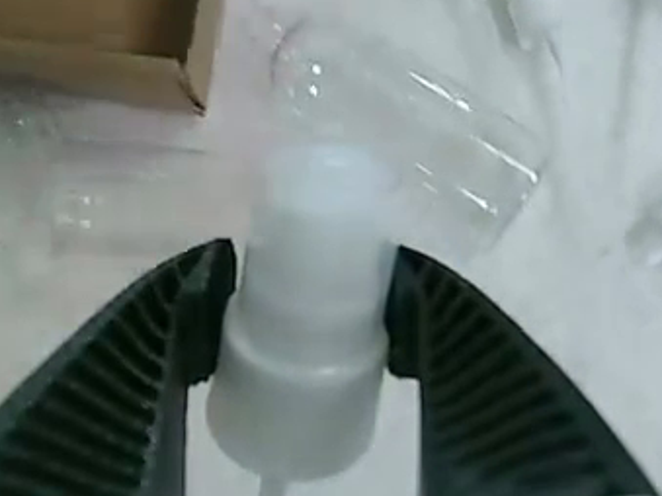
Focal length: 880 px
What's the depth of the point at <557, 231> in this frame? 31.5 cm.
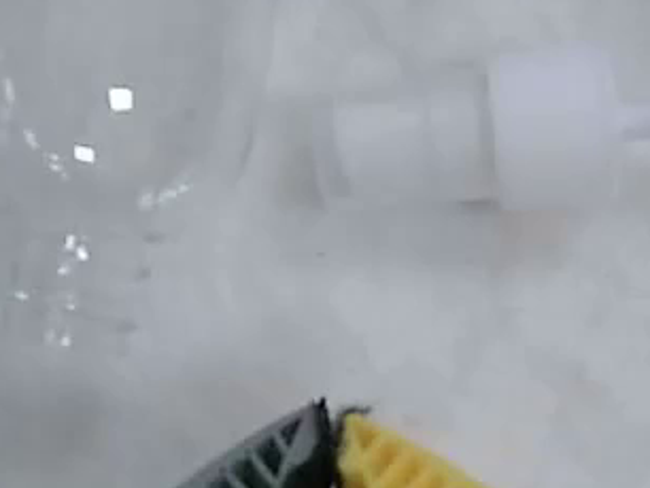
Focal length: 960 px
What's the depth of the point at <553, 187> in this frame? 14.6 cm.
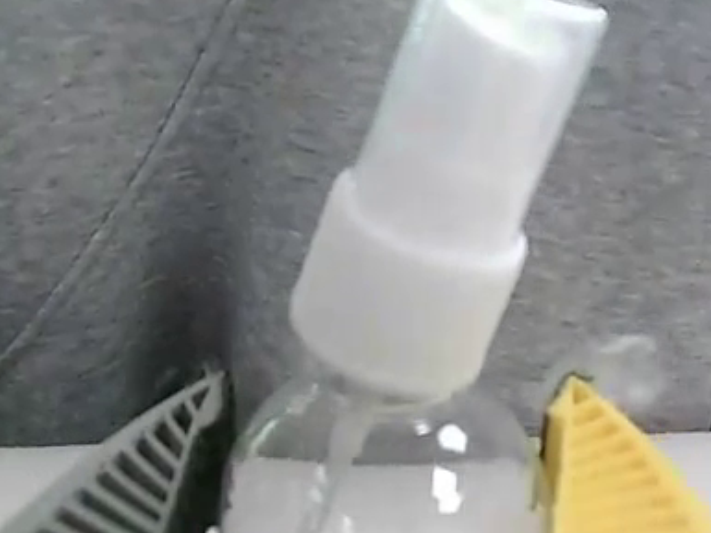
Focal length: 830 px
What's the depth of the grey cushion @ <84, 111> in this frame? 27.7 cm.
